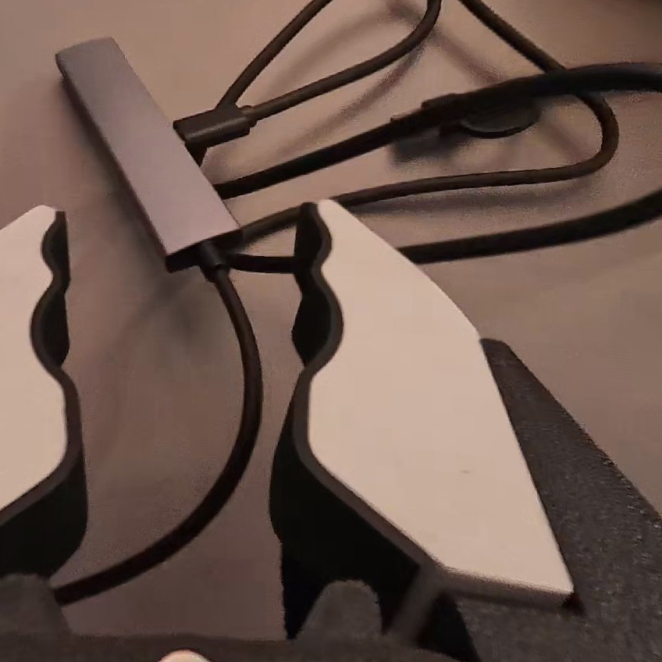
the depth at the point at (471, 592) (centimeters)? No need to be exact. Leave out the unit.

7

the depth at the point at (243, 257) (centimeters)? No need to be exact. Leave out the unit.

18

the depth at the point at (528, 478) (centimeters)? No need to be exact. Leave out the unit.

8

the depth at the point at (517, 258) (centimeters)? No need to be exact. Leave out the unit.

22

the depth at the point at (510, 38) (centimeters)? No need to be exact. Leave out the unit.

22

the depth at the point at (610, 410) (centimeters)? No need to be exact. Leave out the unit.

22

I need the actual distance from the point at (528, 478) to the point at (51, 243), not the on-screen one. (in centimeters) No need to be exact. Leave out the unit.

8

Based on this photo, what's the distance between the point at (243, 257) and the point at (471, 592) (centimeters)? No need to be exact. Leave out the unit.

12

